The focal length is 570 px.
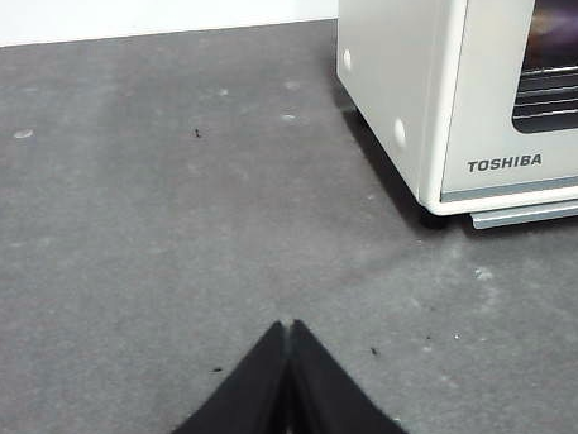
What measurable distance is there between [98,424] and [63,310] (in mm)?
79

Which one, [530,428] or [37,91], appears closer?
[530,428]

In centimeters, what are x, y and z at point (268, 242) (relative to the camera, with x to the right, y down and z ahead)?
(-1.2, 1.5, 34.6)

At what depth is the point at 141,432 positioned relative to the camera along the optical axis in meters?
0.24

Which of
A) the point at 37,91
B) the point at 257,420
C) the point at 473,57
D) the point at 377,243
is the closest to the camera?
the point at 257,420

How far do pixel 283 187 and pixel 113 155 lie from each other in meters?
0.14

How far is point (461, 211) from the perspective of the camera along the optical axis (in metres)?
0.32

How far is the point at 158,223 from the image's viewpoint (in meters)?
0.37

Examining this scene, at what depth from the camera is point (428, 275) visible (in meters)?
0.32

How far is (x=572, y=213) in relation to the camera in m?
0.34

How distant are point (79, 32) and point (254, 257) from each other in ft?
1.55

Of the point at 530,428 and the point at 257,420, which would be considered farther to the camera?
the point at 530,428

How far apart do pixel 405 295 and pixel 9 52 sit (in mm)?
569

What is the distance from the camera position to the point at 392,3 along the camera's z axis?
0.32 m

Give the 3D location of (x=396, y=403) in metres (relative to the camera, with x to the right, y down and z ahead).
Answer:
(0.046, 0.080, 0.250)

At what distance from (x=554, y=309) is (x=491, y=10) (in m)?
0.15

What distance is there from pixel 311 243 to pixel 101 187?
0.528 feet

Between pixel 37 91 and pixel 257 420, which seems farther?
pixel 37 91

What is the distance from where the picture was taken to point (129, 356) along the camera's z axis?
0.28 m

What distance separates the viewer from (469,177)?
0.31 m

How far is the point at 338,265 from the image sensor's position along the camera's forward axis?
327 mm

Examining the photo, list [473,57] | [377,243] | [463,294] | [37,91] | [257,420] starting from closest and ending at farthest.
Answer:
[257,420], [473,57], [463,294], [377,243], [37,91]

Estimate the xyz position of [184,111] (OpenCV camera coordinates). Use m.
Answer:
(-0.093, -0.093, 0.505)
